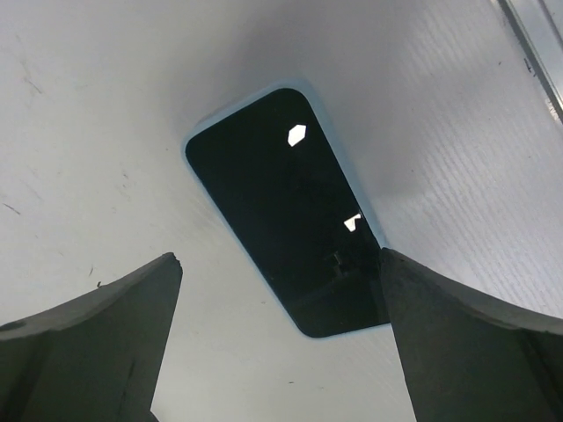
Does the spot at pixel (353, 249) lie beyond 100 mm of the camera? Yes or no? yes
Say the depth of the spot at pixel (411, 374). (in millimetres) Maybe 113 mm.
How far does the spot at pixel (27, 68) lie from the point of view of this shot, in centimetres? The depth is 18.3 cm.
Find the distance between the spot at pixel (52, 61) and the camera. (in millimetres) Depth: 178 mm.
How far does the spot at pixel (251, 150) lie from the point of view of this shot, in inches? Roughly 6.5 in from the viewpoint.
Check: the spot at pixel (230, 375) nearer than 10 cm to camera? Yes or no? no
